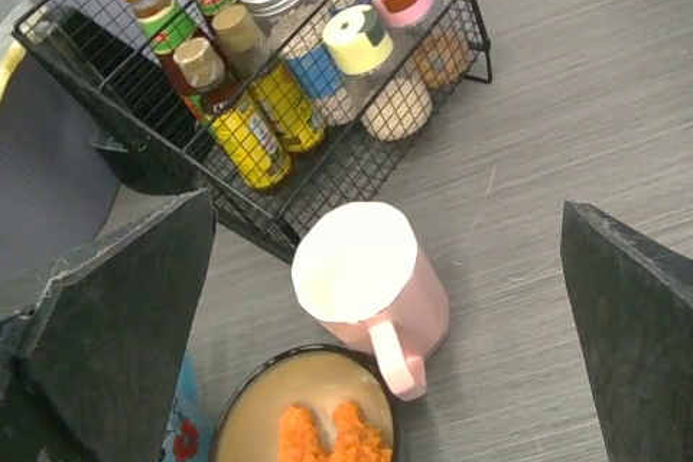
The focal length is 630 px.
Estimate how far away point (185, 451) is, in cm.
38.6
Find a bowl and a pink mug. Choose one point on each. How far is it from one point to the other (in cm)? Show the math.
Bowl: at (318, 376), depth ~ 41.8 cm
Pink mug: at (368, 289), depth ~ 36.7 cm
Difference in the image plane ~ 7.9 cm
Depth difference = 41.8 - 36.7 = 5.1 cm
Straight-line distance = sqrt(difference in the image plane**2 + depth difference**2) = sqrt(7.9**2 + 5.1**2) = 9.4 cm
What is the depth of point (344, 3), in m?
0.52
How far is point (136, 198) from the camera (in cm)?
66.3
